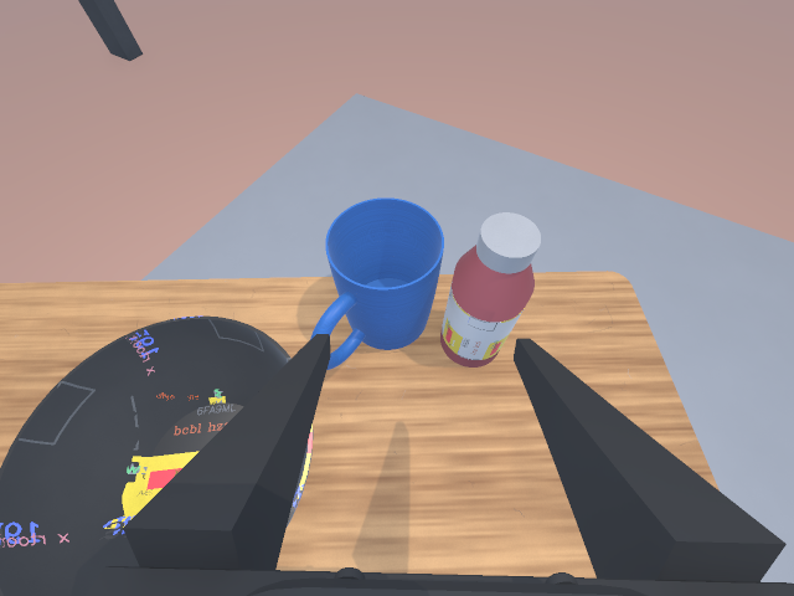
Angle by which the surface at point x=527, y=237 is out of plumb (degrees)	90
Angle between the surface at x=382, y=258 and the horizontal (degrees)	87
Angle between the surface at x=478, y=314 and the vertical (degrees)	1
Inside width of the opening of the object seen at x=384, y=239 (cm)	6.9
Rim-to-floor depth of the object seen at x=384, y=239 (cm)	8.7
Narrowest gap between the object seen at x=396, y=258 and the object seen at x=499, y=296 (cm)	0.9
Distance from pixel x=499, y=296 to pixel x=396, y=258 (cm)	11.4
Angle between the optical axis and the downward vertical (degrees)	32
